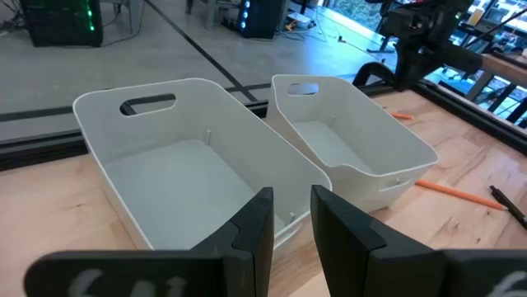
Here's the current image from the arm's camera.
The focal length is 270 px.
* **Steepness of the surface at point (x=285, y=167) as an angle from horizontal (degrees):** 86
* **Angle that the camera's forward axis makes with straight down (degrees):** 52
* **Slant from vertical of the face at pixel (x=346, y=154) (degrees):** 87
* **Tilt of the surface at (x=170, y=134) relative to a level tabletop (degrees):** 86
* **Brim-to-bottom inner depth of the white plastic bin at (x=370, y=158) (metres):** 0.077
